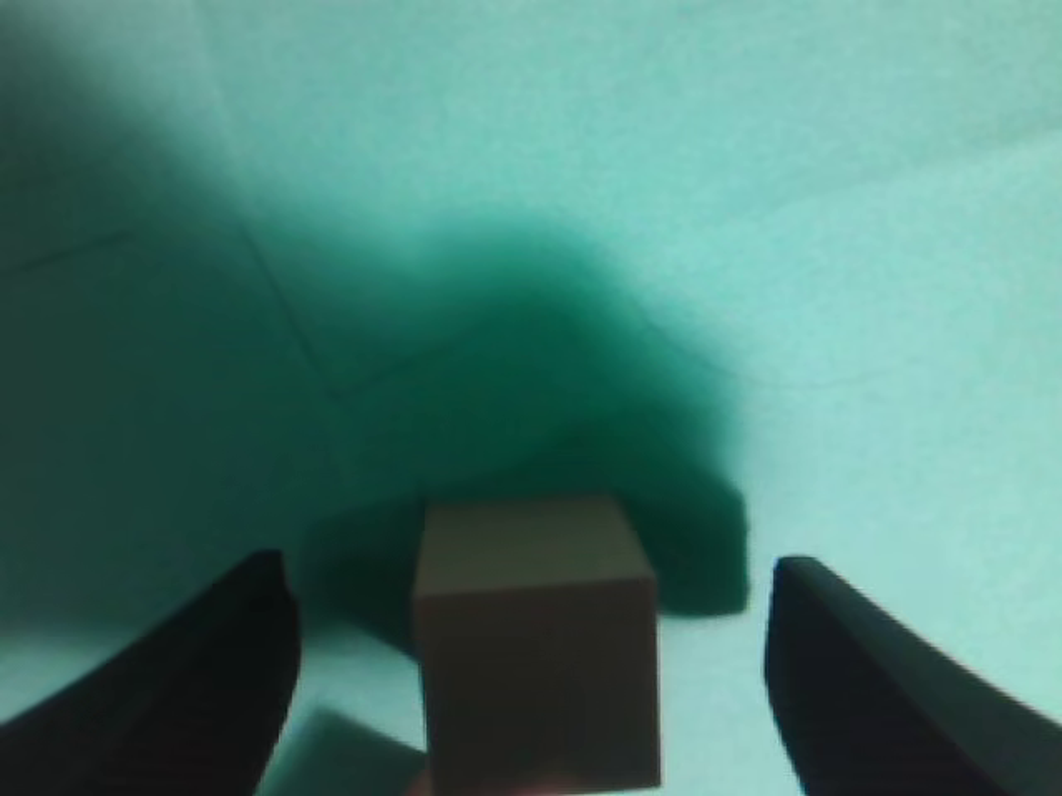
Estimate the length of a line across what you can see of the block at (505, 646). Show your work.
Real size ≈ 2.9 cm
Edges: (418, 650), (655, 641)
Apparent size = sqrt((655 - 418)^2 + (650 - 641)^2) = 237 px
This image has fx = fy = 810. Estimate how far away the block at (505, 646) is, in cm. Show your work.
Depth = focal length * real size / apparent size = 810 * 2.9 / 237 = 9.9 cm
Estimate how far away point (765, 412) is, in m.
0.128
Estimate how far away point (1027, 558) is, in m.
0.135
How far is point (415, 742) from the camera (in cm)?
13.5
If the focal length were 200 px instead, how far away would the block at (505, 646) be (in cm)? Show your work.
Depth = focal length * real size / apparent size = 200 * 2.9 / 237 = 2.4 cm
